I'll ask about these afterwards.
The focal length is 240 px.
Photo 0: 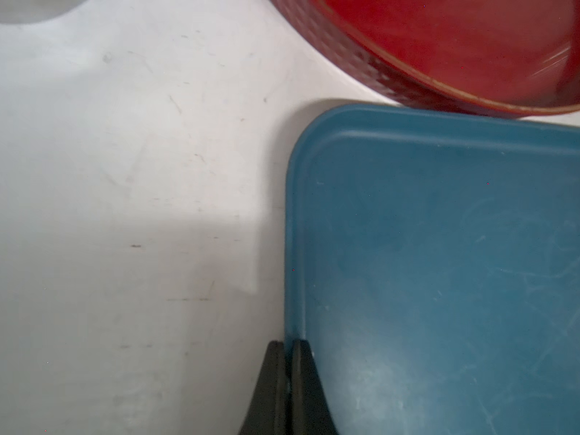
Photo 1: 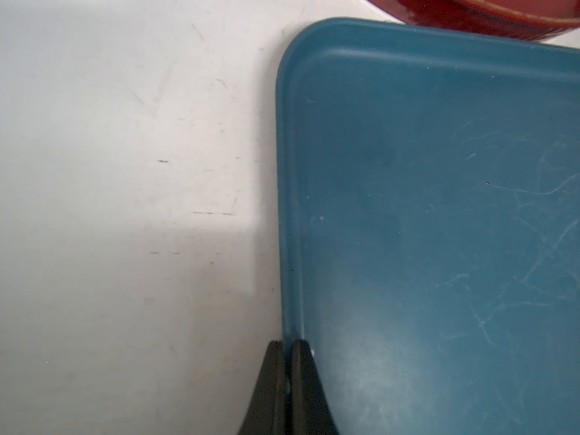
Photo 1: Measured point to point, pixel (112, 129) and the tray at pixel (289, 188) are 7.2 centimeters apart.
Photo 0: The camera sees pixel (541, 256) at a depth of 11.8 centimeters.
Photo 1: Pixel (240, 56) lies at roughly 10.6 centimeters from the camera.
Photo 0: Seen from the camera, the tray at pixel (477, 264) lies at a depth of 11.2 centimeters.
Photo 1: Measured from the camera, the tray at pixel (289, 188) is 10.0 centimeters away.
